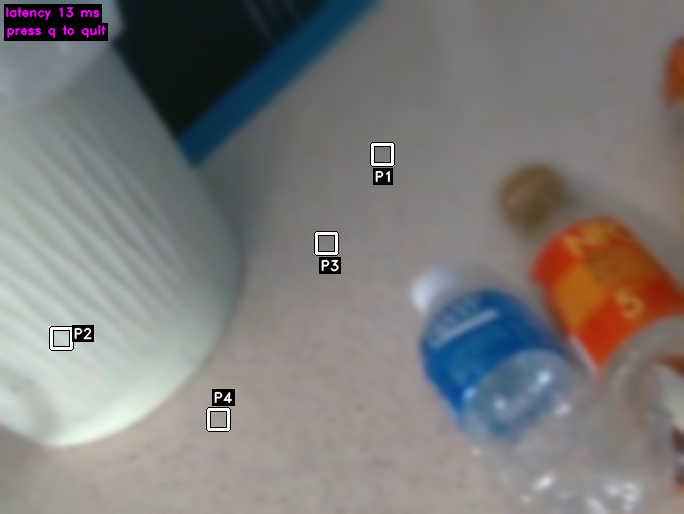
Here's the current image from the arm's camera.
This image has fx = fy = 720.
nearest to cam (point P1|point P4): point P4
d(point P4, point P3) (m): 0.143
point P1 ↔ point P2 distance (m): 0.267
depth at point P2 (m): 0.409
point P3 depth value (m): 0.511
